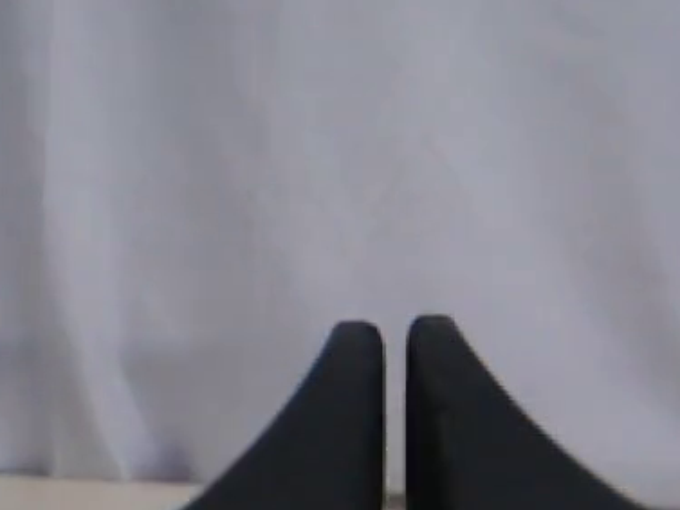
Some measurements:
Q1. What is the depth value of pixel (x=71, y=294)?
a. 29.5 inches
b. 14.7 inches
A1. a

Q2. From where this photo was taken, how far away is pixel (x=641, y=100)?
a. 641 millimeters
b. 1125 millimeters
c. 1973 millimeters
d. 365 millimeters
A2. a

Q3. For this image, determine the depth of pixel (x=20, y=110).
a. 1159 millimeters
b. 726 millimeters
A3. b

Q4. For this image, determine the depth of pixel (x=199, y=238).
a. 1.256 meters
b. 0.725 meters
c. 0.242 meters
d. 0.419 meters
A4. b

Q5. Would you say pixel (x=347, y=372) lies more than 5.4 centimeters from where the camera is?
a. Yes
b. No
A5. a

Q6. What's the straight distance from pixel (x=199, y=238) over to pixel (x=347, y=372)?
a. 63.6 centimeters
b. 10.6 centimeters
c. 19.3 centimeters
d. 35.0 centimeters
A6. a

